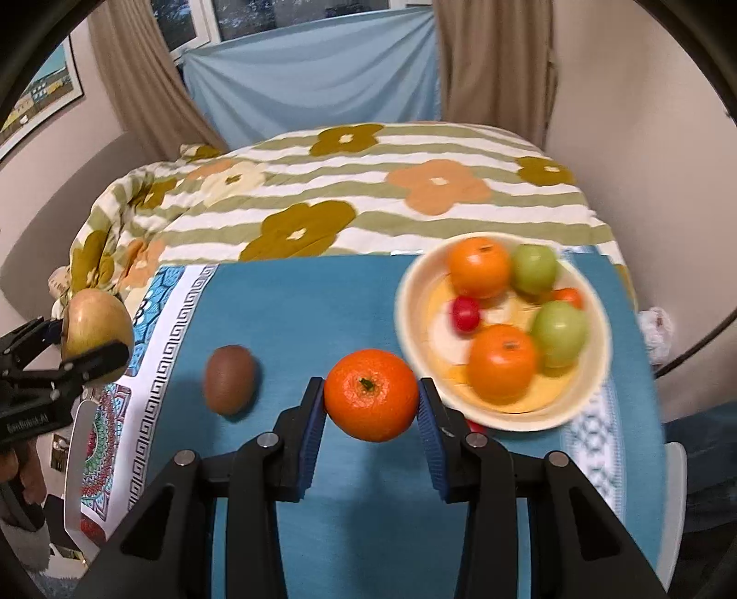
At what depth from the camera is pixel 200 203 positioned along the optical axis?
0.816 m

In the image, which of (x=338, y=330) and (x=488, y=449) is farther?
(x=338, y=330)

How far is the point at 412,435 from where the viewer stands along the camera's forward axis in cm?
20.2

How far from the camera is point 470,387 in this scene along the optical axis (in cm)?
21.2

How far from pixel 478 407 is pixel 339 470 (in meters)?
0.115

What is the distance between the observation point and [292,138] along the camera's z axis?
0.980 metres

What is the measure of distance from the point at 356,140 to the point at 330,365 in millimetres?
949

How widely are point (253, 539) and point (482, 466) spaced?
5.8cm

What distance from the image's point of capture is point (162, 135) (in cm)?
104.5

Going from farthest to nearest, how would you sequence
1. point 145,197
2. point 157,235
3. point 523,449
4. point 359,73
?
1. point 359,73
2. point 145,197
3. point 157,235
4. point 523,449

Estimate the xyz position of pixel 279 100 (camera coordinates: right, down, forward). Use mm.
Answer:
(-460, -1103, 1087)

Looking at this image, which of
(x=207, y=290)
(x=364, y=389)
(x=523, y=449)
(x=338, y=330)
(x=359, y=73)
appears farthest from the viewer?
(x=359, y=73)

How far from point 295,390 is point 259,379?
39 millimetres

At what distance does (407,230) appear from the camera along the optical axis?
62.0 centimetres

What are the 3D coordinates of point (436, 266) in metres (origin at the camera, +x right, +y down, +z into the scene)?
(0.065, -0.048, 0.265)

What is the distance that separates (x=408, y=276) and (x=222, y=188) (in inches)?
35.62

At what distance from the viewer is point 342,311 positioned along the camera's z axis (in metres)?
0.277

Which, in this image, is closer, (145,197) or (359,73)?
(145,197)

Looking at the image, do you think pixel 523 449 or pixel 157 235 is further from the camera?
pixel 157 235

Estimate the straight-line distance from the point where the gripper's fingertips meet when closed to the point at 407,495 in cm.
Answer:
11.1

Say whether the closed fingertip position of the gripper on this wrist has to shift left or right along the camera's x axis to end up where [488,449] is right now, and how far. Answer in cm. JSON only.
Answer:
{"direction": "right", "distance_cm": 3.3}

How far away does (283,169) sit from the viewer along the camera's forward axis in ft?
2.851

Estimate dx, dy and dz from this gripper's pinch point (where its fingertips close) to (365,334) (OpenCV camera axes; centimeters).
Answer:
(-0.4, -1.9, 13.0)

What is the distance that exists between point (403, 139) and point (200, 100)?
118.7 centimetres

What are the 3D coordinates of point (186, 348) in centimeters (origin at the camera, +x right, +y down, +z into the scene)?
(-20.7, 3.7, 27.1)

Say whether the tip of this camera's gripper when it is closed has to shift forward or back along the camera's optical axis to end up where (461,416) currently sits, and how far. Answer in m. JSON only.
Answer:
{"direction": "back", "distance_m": 0.040}

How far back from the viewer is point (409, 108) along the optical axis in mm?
1145
